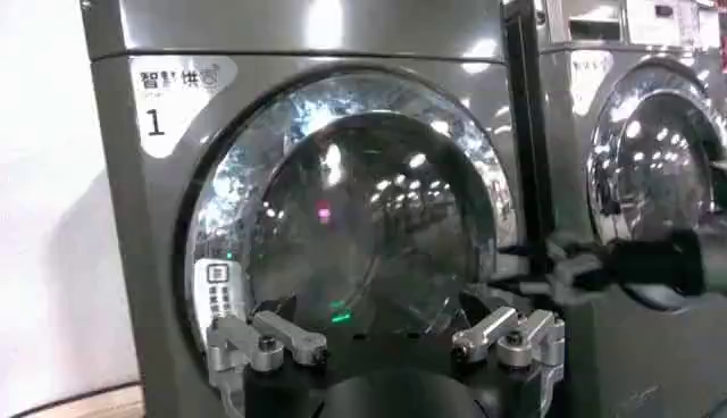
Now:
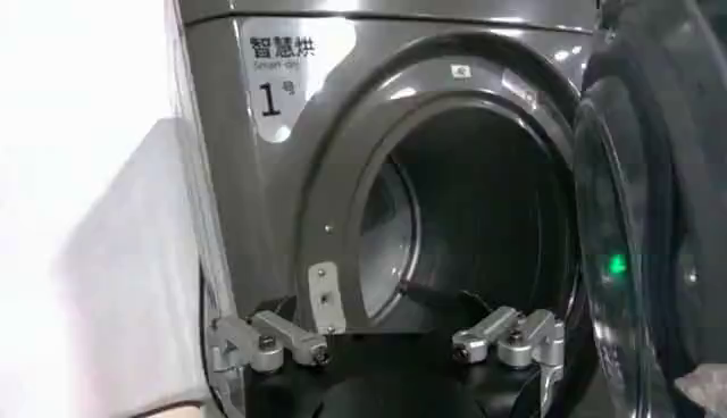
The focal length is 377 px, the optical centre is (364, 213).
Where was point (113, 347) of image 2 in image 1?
[90, 331]
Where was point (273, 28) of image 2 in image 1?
[160, 64]
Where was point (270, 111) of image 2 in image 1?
[156, 132]
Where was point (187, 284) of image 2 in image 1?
hidden
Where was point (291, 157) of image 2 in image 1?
[173, 170]
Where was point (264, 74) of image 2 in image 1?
[151, 101]
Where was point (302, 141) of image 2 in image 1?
[184, 157]
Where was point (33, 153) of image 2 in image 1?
[26, 155]
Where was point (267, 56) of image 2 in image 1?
[155, 87]
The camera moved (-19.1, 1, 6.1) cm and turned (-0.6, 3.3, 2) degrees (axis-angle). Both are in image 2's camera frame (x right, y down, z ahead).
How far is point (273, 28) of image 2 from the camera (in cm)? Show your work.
In image 1: (160, 64)
Lens distortion: small
With the camera's turn undone = (160, 64) rotated by (0.6, -3.3, -2) degrees = (125, 62)
Shift in x = 125 − 273 = -148 px
Pixels from centre = 125 − 364 = -239 px
Depth = (focal length × move right − pixels from centre × move ahead) / shift = (377 × (-19.1) − (-239) × 6.1) / (-148) = (-7200.7 − (-1457.9)) / (-148) = -5742.8 / (-148) = 38.8 cm
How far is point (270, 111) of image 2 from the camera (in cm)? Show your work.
In image 1: (156, 132)
Lens distortion: small
With the camera's turn undone = (156, 132) rotated by (0.6, -3.3, -2) degrees = (123, 133)
Shift in x = 123 − 270 = -147 px
Pixels from centre = 123 − 364 = -241 px
Depth = (focal length × move right − pixels from centre × move ahead) / shift = (377 × (-19.1) − (-241) × 6.1) / (-147) = (-7200.7 − (-1470.1)) / (-147) = -5730.6 / (-147) = 39.0 cm
